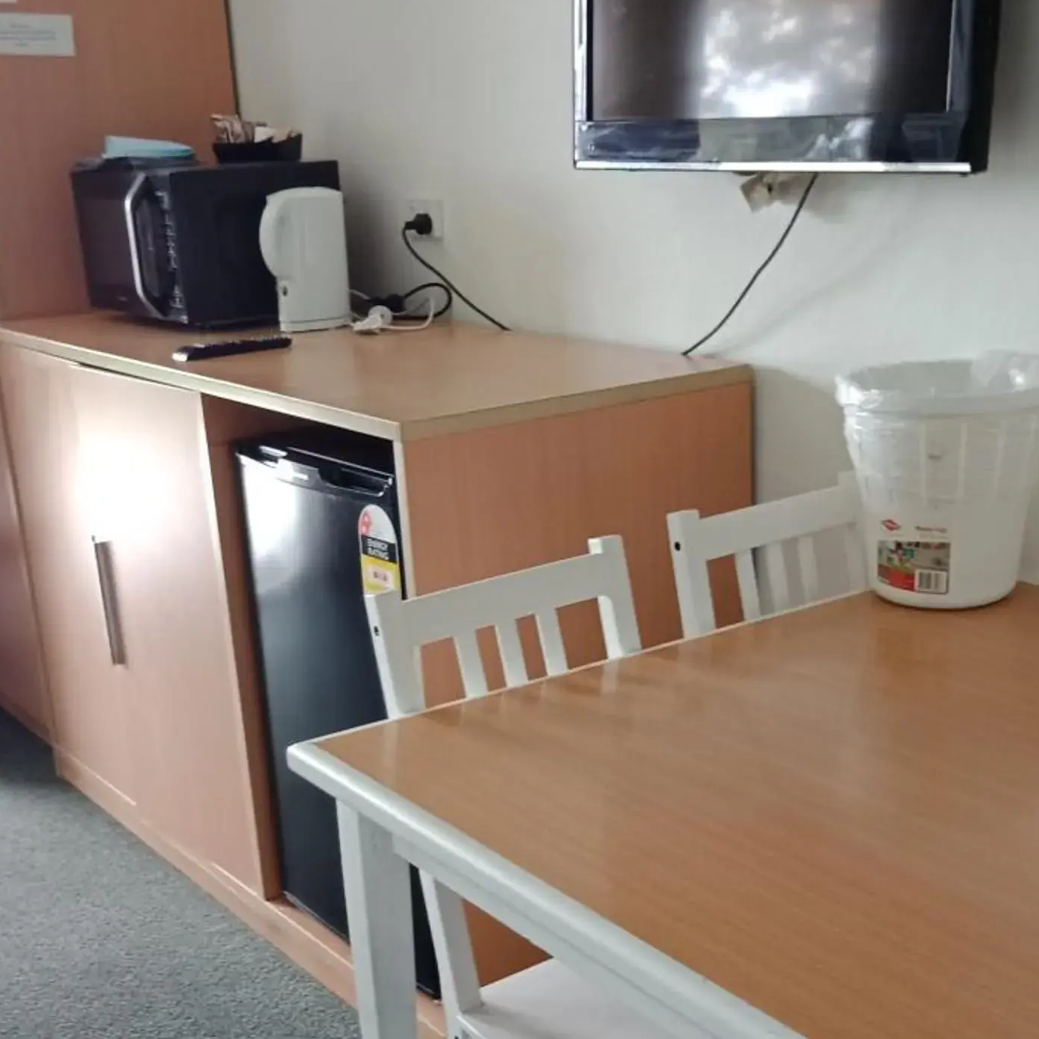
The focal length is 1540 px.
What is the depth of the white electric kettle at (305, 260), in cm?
277.7
